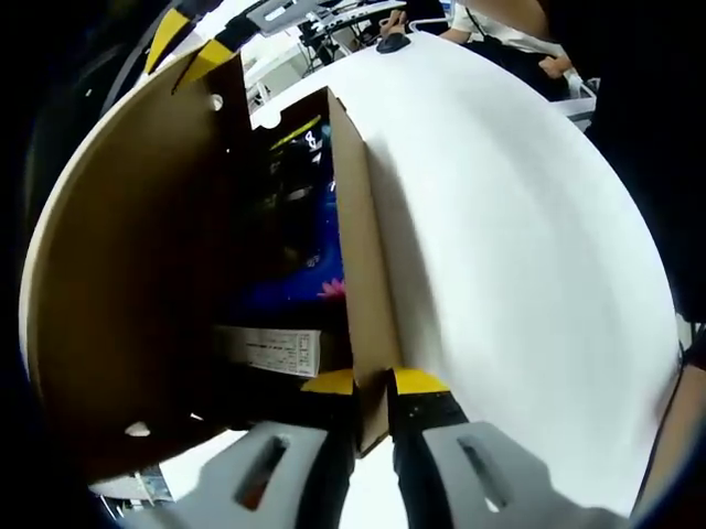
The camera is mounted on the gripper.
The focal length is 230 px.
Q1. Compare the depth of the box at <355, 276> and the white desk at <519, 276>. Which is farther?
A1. the white desk

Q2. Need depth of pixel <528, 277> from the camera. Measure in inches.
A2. 5.7 inches

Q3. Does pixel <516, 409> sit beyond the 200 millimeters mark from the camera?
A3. no

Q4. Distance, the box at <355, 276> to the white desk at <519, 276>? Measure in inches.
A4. 4.9 inches

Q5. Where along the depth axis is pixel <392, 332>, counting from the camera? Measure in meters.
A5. 0.159 meters

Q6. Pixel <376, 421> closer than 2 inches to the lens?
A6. no

